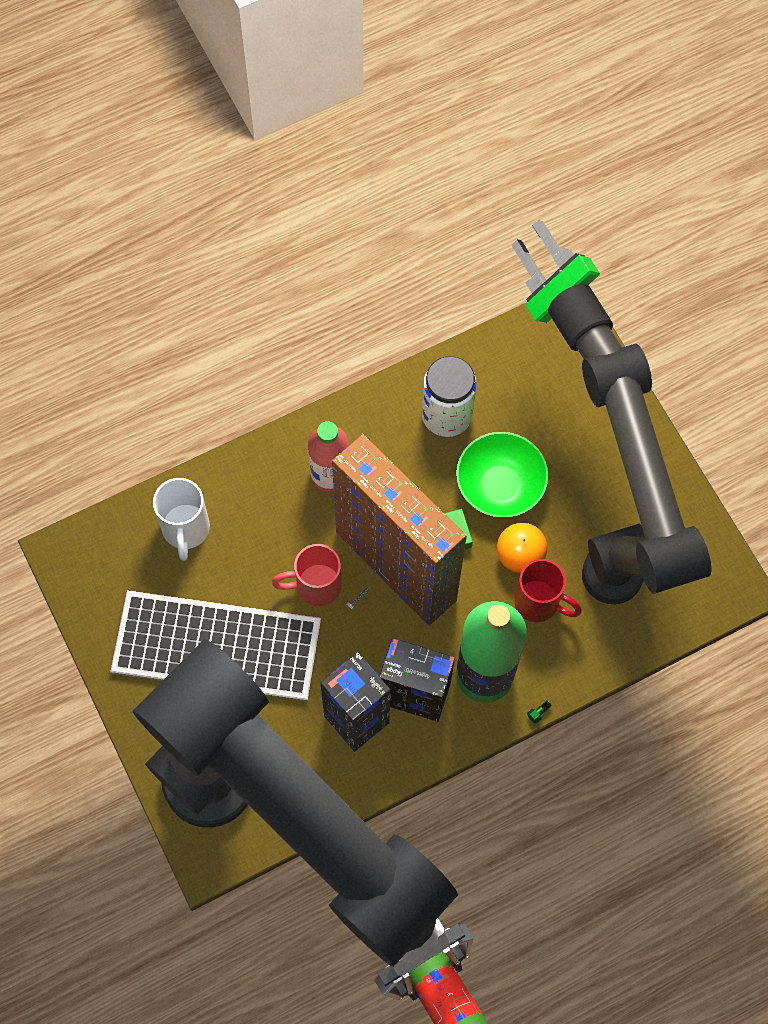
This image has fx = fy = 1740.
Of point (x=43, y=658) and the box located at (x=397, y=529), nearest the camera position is the box located at (x=397, y=529).
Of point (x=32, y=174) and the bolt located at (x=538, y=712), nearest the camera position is the bolt located at (x=538, y=712).
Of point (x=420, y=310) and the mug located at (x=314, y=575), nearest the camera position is the mug located at (x=314, y=575).
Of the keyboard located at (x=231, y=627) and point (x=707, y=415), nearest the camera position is the keyboard located at (x=231, y=627).
